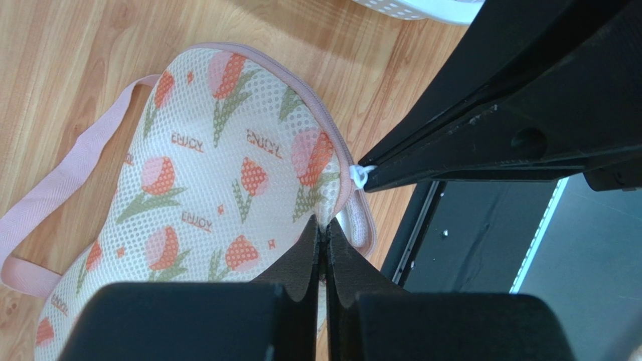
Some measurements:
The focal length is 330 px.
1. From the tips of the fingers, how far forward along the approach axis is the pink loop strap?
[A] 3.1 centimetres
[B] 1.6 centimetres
[B] 1.6 centimetres
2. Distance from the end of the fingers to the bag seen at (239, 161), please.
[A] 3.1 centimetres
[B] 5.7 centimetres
[B] 5.7 centimetres
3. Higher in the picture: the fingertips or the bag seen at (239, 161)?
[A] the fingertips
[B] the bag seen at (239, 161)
[B] the bag seen at (239, 161)
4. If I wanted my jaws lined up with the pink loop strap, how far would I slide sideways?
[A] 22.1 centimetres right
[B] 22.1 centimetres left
[B] 22.1 centimetres left
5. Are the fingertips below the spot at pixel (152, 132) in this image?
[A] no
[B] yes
[B] yes
